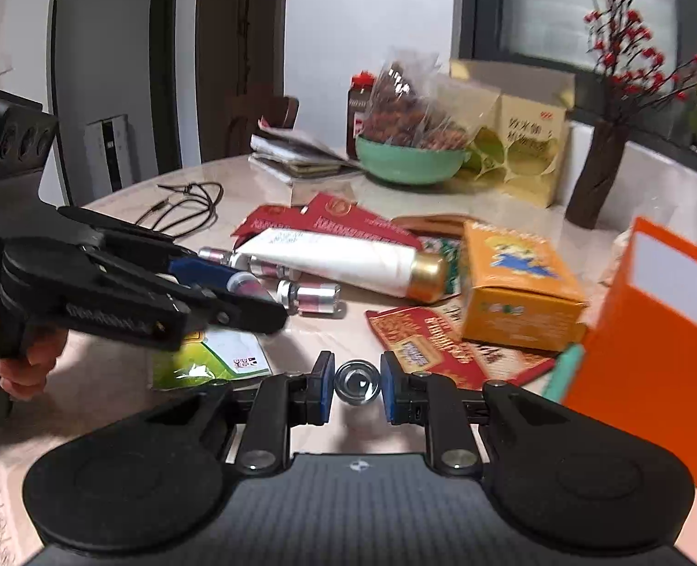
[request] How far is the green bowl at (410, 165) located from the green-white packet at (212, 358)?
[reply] 378 mm
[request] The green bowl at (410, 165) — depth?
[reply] 462 mm
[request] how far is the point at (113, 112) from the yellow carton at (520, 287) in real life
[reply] 3137 mm
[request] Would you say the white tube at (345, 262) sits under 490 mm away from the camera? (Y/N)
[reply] Y
